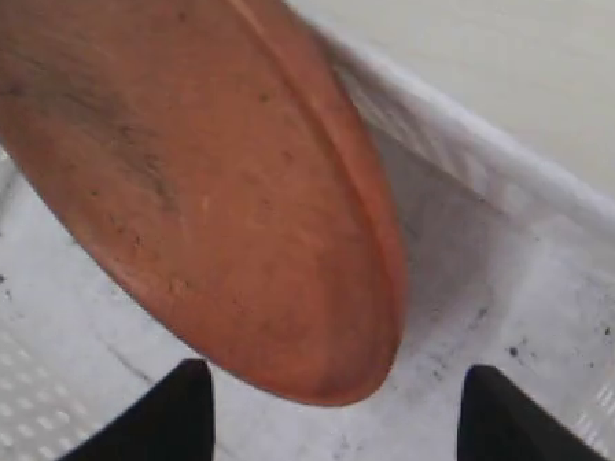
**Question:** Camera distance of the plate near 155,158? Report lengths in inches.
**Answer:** 6.1

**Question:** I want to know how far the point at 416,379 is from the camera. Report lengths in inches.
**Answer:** 7.8

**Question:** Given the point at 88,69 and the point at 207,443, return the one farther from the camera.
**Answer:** point at 88,69

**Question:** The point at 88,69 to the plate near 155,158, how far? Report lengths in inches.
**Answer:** 1.0

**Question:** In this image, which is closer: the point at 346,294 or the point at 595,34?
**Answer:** point at 346,294

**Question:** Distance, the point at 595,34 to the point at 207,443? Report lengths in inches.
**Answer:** 5.9

